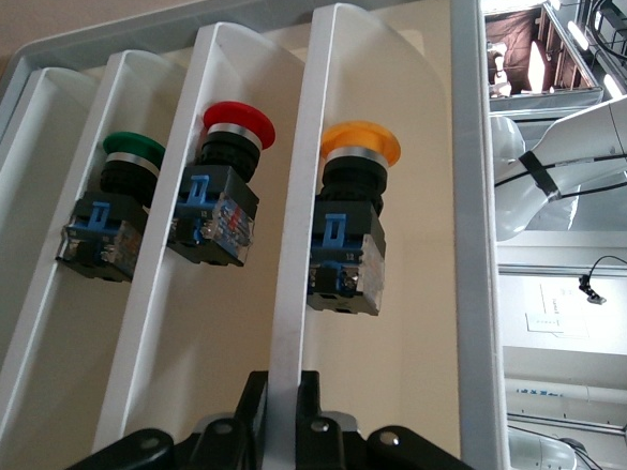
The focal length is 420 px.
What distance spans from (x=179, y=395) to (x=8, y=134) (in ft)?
0.65

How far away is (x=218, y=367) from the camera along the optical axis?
19.6cm

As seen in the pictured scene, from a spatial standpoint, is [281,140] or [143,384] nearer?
[143,384]

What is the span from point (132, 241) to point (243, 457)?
0.14 m

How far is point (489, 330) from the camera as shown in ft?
0.40

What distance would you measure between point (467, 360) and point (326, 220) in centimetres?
7.3

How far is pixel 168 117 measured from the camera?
270mm

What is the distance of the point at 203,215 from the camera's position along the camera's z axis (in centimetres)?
18.2

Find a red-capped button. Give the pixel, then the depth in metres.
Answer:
[223,186], 0.186 metres

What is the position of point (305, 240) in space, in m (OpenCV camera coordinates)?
(-0.003, 0.002, 0.158)

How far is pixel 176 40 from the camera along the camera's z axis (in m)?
0.24

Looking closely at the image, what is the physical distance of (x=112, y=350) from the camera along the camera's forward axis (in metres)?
0.22

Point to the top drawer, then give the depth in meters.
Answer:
(392, 139), 0.183 meters

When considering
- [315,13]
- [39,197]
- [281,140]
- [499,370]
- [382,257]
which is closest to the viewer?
[499,370]

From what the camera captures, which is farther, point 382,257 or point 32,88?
point 32,88

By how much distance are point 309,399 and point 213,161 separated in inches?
4.73

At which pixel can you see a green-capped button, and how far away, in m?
(119,208), 0.209 m

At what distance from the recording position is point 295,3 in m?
0.21

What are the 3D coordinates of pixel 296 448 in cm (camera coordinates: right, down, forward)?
(-0.4, 5.6, 10.8)

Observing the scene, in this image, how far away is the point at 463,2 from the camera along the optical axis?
6.71 inches
